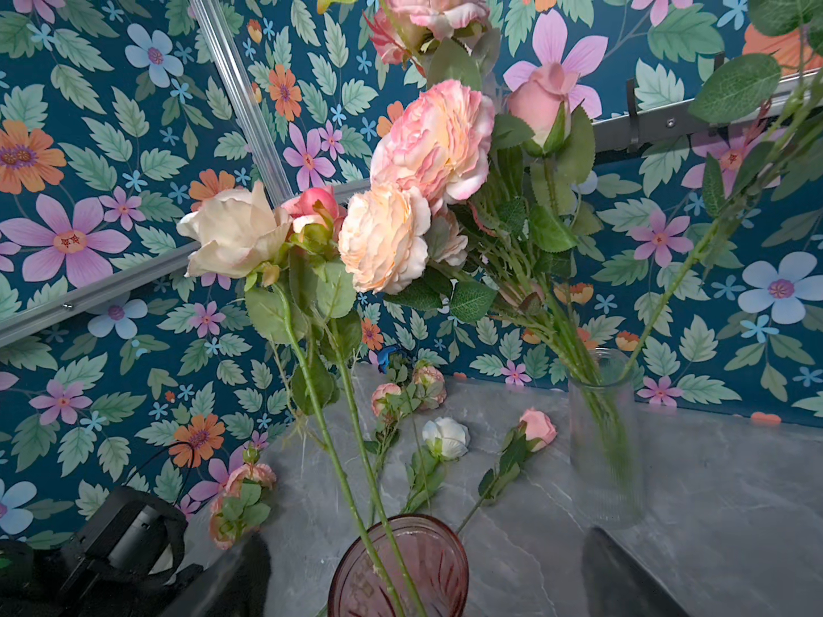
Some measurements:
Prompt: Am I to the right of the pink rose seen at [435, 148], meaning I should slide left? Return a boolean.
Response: False

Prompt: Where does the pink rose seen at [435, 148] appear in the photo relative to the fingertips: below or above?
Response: In the photo, the pink rose seen at [435, 148] is above the fingertips.

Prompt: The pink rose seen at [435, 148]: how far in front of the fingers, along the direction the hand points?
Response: 7.6 in ahead.

